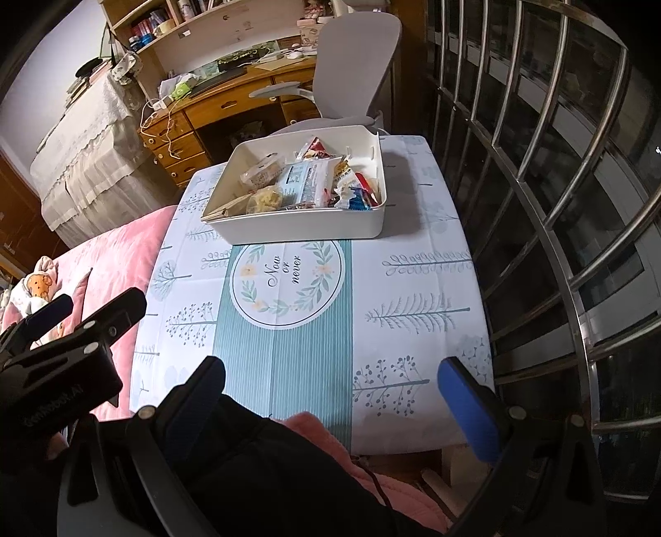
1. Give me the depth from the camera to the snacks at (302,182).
The snacks at (302,182) lie at roughly 17.3 in from the camera.
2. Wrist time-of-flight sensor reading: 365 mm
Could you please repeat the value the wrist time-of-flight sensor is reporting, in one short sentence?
The wrist time-of-flight sensor is reporting 365 mm.
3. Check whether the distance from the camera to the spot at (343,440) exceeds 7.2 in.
Yes
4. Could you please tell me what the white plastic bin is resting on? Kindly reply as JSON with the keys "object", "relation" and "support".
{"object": "white plastic bin", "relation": "on", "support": "table with a patterned tablecloth"}
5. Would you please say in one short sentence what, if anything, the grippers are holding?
The grippers do not appear to be holding anything.
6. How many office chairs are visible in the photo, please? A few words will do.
One office chair.
